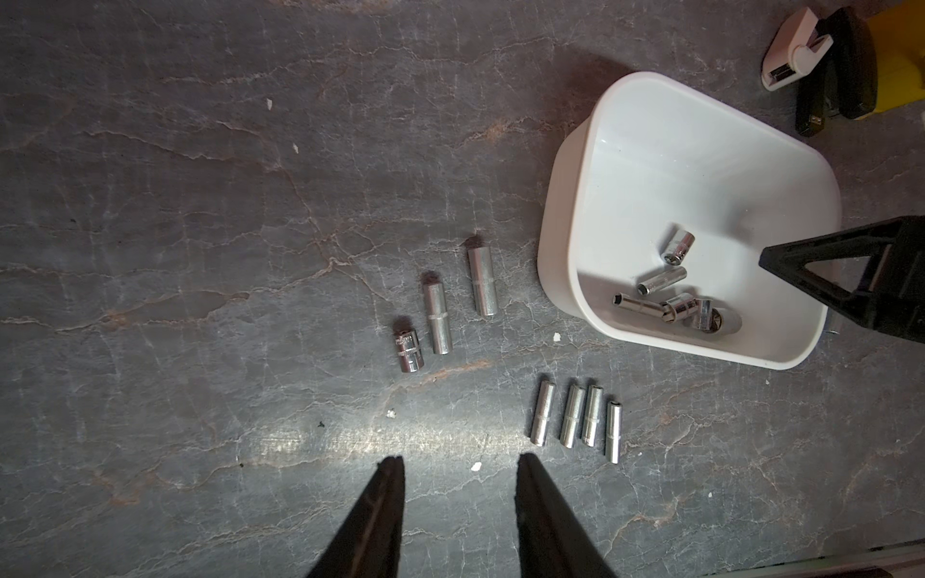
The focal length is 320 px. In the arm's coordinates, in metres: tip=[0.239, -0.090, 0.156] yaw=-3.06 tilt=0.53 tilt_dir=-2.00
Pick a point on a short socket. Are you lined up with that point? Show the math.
Short socket: pixel (406, 340)
Spot straight below the gripper: (405, 361)
Offset right in the image ~ 0.001 m
Offset up in the image ~ 0.014 m
Image right, in the arm's axes = (cos(yaw), sin(yaw)) = (cos(-3.06), sin(-3.06)) = (-0.997, -0.082)
Image up, in the arm's axes = (-sin(yaw), cos(yaw)) = (0.082, -0.997)
Move = offset right * image right + offset up * image up = 0.001 * (-0.997, -0.082) + 0.014 * (0.082, -0.997) = (0.000, -0.014) m
New position = tip + move = (0.239, -0.090) + (0.000, -0.014) = (0.239, -0.104) m
Length of the move = sqrt(0.000**2 + (-0.014)**2) = 0.014 m
Lined up (within 0.02 m)? 0.014 < 0.02, so yes
